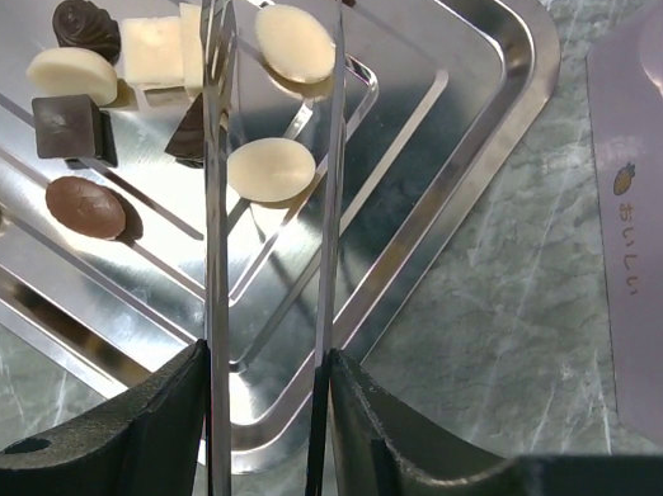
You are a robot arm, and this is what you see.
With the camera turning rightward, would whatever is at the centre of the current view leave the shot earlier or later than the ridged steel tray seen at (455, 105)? earlier
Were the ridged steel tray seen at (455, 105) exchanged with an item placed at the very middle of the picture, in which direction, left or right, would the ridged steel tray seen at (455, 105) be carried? left
